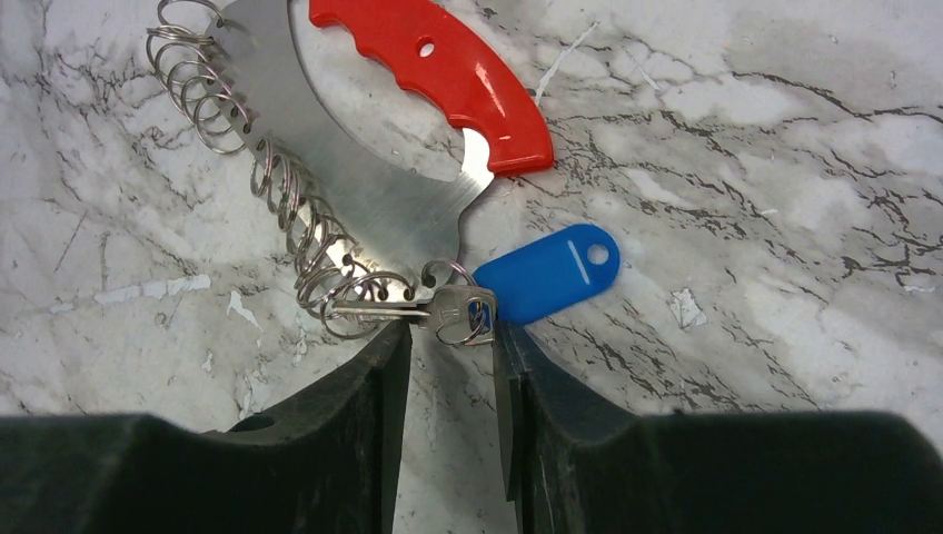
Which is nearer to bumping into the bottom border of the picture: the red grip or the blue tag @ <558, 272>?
the blue tag

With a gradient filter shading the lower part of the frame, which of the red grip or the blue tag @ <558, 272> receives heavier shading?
the blue tag

